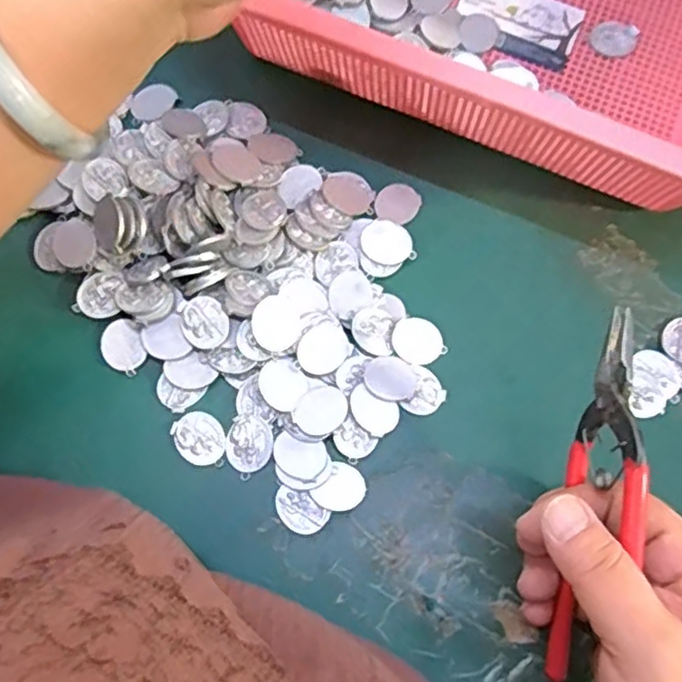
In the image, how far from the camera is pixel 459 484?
0.304m

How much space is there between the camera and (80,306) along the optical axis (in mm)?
317

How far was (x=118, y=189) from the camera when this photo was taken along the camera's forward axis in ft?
1.066

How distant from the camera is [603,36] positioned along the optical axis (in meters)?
0.366

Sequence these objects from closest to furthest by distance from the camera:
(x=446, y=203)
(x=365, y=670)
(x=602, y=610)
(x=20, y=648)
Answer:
(x=20, y=648)
(x=602, y=610)
(x=365, y=670)
(x=446, y=203)

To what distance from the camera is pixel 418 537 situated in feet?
0.973

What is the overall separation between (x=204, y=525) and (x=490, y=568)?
12.8cm

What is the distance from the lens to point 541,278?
1.099ft

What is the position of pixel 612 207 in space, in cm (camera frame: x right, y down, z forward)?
(14.2, -6.9, 34.6)

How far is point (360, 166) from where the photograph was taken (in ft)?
1.137

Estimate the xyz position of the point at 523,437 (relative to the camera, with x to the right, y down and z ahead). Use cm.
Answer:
(8.6, 4.5, 31.2)

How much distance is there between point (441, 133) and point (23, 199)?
21.3cm

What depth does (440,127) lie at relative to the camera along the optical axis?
34.7 centimetres

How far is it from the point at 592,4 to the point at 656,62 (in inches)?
2.02

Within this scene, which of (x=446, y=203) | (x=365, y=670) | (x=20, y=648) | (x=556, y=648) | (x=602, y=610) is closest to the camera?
(x=20, y=648)

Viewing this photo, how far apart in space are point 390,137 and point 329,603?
238 millimetres

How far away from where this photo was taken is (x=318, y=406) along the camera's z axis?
303 mm

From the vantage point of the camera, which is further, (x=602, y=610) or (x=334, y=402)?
(x=334, y=402)

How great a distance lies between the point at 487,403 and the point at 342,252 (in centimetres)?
10.2

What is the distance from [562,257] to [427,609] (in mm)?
183

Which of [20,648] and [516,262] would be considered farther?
[516,262]

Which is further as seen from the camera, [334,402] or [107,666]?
[334,402]

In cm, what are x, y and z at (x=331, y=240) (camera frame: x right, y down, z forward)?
(-0.5, -5.0, 32.9)
